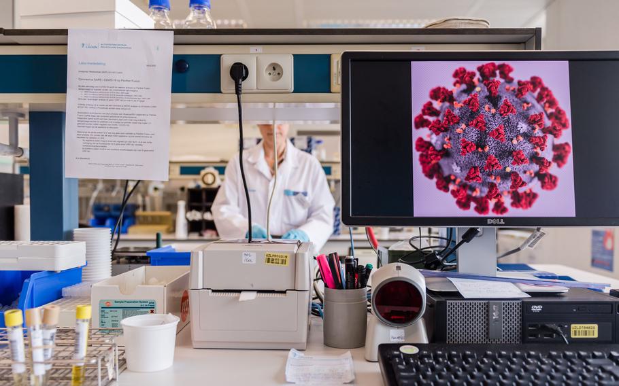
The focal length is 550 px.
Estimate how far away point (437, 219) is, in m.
0.97
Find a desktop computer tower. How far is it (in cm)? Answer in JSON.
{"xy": [472, 319], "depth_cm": 88.4}
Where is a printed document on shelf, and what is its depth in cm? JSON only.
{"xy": [118, 104], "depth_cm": 110.7}
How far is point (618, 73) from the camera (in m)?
0.97
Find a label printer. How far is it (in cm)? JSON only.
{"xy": [250, 294], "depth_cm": 92.0}
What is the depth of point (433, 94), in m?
0.97
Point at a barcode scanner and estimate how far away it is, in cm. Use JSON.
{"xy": [396, 308], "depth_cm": 88.8}
